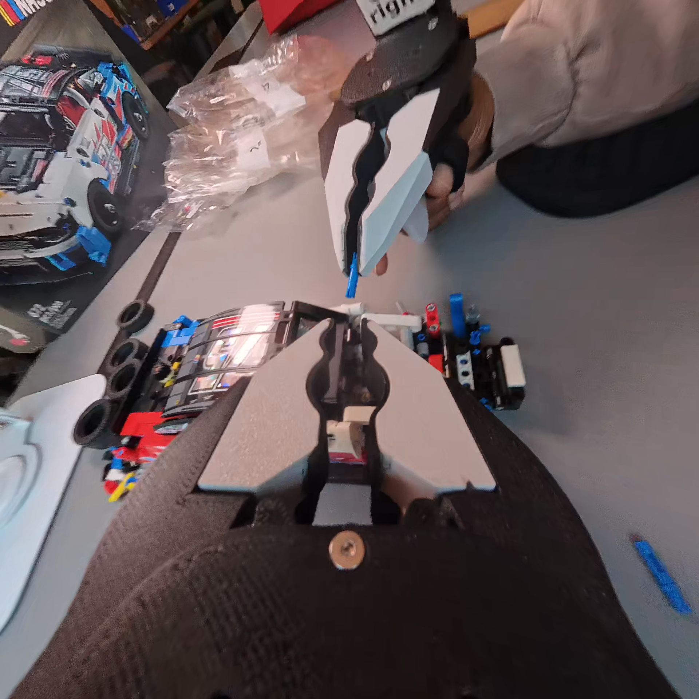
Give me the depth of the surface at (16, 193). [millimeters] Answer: About 353 mm.
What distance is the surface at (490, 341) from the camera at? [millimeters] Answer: About 201 mm.
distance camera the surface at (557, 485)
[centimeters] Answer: About 6.5 cm.
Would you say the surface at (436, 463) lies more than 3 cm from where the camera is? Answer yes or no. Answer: Yes.
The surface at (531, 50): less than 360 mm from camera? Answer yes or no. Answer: Yes.
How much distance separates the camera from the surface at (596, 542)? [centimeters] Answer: About 13.8 cm.
